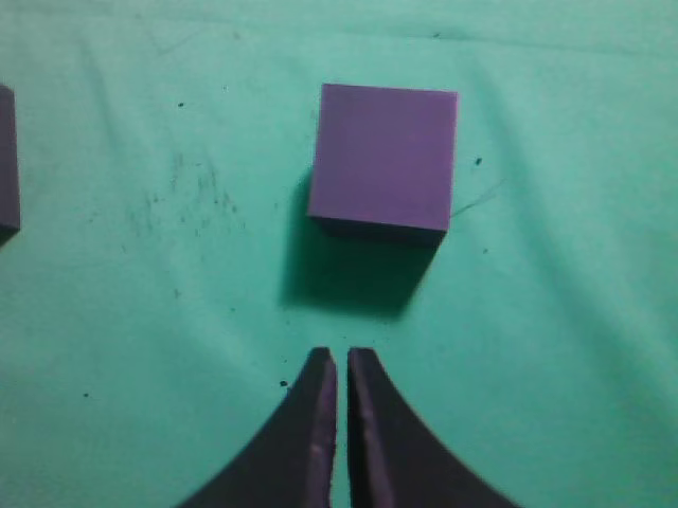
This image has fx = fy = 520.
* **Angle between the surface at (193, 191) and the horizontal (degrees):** 0
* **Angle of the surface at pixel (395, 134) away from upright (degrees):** 88
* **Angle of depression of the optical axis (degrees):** 79
